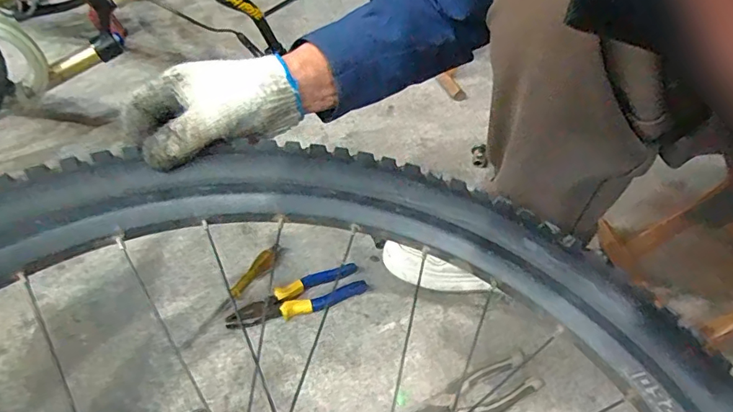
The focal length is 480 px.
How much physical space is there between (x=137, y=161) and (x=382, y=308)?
0.403 metres

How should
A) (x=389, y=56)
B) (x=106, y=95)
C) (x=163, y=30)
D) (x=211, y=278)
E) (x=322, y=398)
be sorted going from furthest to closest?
1. (x=163, y=30)
2. (x=106, y=95)
3. (x=211, y=278)
4. (x=322, y=398)
5. (x=389, y=56)

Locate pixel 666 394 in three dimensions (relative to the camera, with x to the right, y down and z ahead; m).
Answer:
(0.197, 0.124, 0.317)

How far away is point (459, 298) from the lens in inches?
26.40

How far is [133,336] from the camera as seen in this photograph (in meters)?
0.625

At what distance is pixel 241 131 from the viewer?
383mm

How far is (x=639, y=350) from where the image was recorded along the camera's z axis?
332 mm

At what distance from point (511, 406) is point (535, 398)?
3.3 centimetres

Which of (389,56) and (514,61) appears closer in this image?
(514,61)

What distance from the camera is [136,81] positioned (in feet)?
3.629

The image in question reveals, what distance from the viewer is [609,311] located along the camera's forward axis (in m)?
0.348

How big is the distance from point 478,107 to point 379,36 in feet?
2.163

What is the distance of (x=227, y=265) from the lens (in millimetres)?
702

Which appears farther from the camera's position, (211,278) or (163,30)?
(163,30)

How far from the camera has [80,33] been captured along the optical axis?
49.00 inches

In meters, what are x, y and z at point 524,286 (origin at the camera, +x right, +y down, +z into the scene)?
(0.120, 0.061, 0.366)

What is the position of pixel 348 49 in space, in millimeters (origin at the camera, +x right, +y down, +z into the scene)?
(-16, -136, 419)

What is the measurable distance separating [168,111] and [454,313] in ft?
1.449

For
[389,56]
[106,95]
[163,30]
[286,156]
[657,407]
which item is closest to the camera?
[657,407]

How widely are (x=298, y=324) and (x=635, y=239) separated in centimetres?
50.1

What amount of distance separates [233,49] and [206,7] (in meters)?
0.250

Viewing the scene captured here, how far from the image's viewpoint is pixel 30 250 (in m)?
0.311

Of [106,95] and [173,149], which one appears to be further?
[106,95]
